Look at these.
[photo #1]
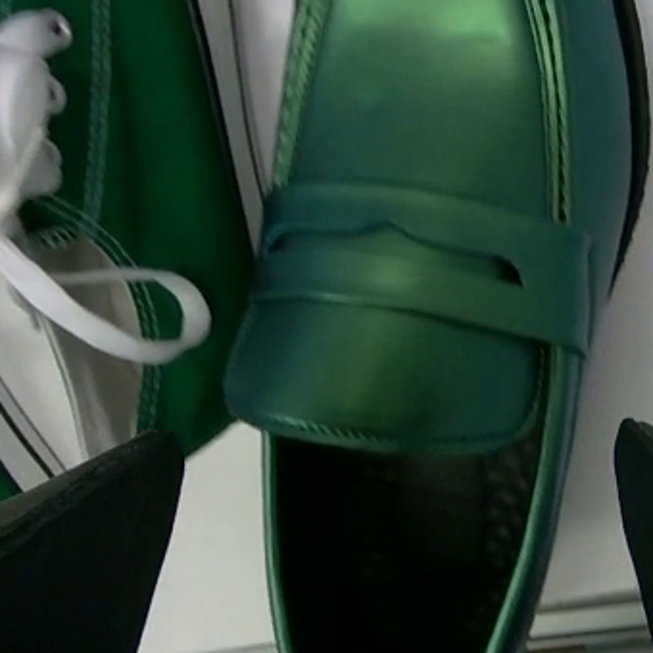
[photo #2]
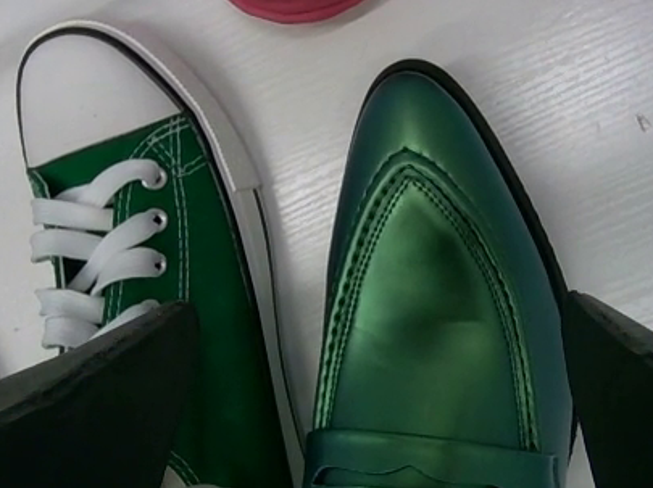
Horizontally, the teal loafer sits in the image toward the right.
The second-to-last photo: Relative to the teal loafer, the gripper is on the left.
